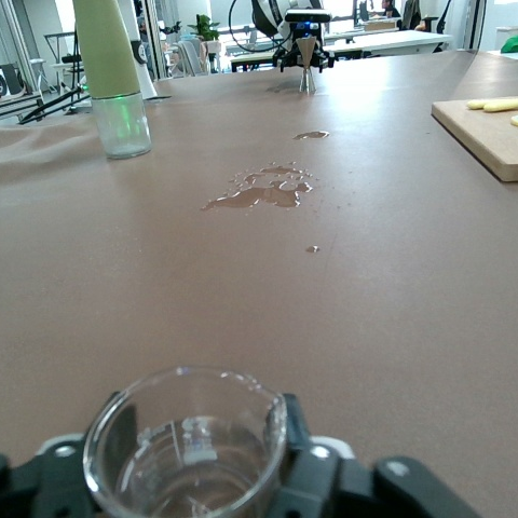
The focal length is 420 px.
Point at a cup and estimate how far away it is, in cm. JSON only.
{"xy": [189, 442], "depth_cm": 15.1}
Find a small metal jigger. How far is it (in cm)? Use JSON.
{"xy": [307, 43], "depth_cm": 91.0}
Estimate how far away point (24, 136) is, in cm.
78.8
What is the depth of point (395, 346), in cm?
20.5
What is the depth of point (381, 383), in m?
0.185
